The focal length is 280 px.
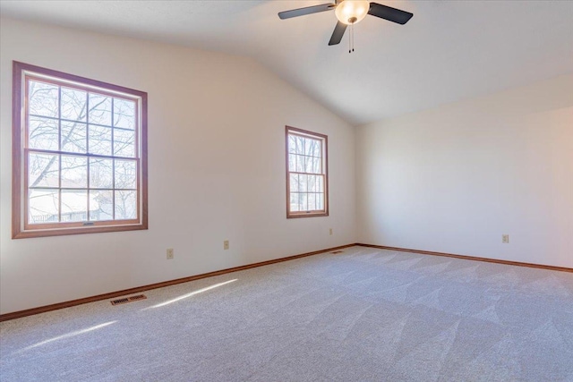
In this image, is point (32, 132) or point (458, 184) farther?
point (458, 184)

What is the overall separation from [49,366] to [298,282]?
2259 millimetres

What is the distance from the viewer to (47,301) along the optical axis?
2.57 meters

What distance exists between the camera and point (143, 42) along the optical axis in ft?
10.6

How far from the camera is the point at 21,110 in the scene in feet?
8.24

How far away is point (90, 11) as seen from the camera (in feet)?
8.36

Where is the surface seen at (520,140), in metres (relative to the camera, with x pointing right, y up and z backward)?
(3.34, 0.73, -4.04)

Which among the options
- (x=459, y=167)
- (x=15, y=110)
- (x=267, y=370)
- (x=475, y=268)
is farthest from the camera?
(x=459, y=167)

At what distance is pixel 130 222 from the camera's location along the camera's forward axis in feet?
10.2

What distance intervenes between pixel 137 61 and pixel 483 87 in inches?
183

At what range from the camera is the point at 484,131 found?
435 cm

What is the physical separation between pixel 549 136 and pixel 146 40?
17.3 feet

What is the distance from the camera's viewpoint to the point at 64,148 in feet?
9.04

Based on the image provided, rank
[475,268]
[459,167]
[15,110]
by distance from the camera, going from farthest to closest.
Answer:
1. [459,167]
2. [475,268]
3. [15,110]

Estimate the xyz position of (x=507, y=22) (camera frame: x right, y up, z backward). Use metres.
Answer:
(2.26, 1.72, -2.90)

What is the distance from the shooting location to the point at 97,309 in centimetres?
259

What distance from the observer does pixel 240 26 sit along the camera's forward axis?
3.21 m

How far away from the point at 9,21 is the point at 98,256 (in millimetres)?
2234

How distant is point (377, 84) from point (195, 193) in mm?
3149

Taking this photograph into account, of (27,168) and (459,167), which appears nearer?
(27,168)

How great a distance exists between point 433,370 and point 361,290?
4.64 feet

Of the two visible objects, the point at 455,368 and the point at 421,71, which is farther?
the point at 421,71

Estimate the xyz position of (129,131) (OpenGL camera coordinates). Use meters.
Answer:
(-1.76, 0.67, -3.17)
